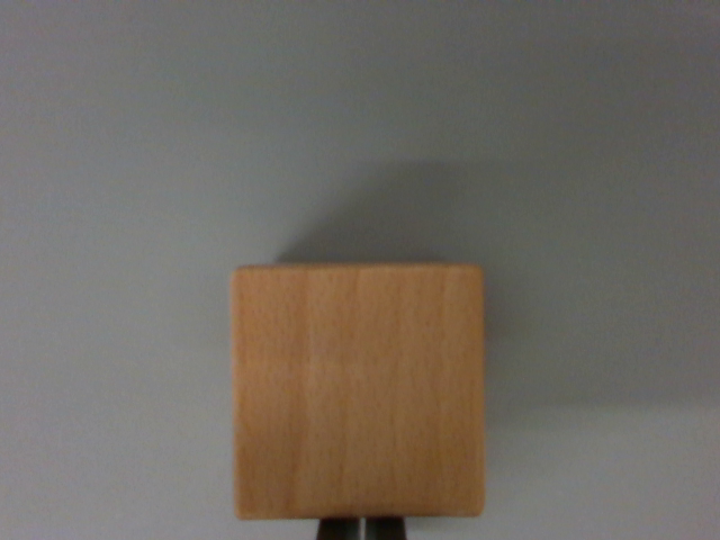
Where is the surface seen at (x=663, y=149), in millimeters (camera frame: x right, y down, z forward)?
(69, -30, 161)

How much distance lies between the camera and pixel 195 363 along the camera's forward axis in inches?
6.40

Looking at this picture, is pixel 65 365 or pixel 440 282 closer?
pixel 440 282

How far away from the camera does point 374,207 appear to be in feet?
0.529

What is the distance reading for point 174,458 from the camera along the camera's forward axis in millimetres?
163

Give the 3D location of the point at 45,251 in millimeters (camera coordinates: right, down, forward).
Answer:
(-74, -6, 162)

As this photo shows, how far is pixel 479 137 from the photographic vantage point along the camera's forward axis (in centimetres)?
16.1

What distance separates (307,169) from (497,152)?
4.5 centimetres

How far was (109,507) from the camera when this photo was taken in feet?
0.538

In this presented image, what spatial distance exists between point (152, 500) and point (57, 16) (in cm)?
11.5

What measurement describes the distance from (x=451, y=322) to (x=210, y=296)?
0.220 ft

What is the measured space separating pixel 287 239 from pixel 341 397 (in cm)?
5.4

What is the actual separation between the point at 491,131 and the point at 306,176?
44mm

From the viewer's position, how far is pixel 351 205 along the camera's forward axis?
161 mm

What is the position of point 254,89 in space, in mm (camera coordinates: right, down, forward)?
(-26, -44, 160)

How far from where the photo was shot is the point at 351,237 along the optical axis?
16.1 centimetres

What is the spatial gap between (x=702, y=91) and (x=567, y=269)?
0.168 ft

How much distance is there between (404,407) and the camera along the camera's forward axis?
0.392ft

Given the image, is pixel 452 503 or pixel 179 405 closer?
pixel 452 503

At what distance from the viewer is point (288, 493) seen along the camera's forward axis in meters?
0.121
